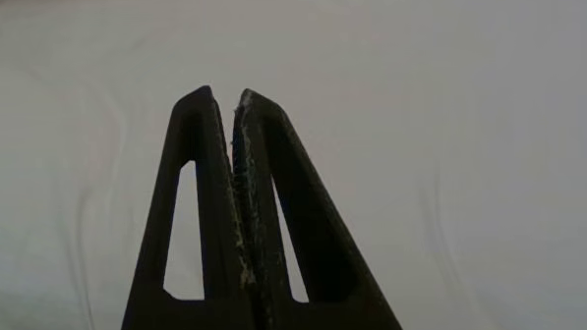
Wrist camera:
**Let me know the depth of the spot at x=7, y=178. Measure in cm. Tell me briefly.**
Seen from the camera, the spot at x=7, y=178 lies at a depth of 33.9cm.

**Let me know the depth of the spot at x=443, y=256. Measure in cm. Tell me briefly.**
Seen from the camera, the spot at x=443, y=256 lies at a depth of 33.8cm.

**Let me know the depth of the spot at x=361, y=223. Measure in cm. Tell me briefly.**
Seen from the camera, the spot at x=361, y=223 lies at a depth of 34.1cm.

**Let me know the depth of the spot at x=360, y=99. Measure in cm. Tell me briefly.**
Seen from the camera, the spot at x=360, y=99 lies at a depth of 40.1cm.

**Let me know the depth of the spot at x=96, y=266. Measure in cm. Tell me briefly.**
Seen from the camera, the spot at x=96, y=266 lies at a depth of 31.8cm.

